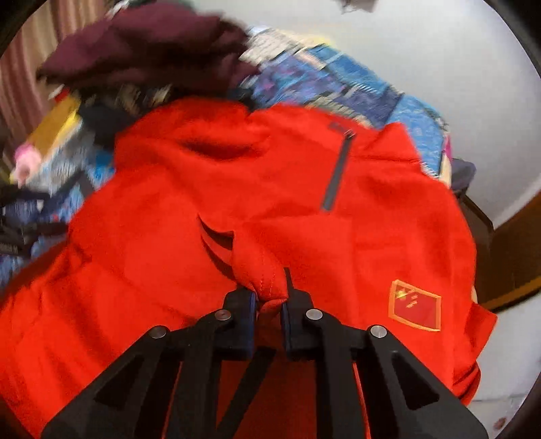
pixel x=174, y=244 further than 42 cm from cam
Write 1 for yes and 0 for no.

0

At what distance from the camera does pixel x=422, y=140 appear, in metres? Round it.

approx. 0.41 m

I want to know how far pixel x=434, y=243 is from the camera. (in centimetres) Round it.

approx. 15 cm

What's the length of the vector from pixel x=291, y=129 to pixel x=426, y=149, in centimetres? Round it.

approx. 44 cm

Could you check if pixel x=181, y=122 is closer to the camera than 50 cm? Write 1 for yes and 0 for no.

1

